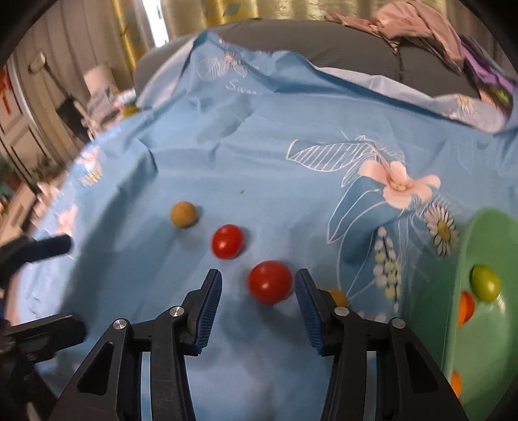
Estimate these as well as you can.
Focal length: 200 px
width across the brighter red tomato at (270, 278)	3.1 cm
